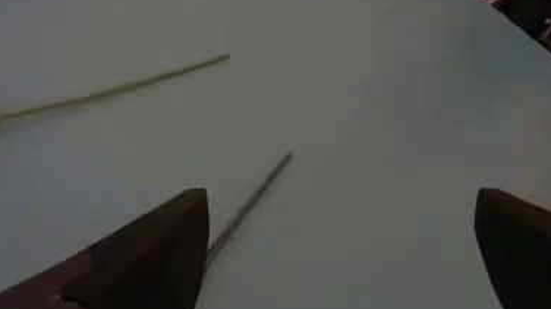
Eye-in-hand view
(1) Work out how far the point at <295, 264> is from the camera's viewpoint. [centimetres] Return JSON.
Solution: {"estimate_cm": 34.7}
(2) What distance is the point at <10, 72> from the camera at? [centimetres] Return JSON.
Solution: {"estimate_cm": 37.2}
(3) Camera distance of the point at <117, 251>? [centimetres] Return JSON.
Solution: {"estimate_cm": 7.6}
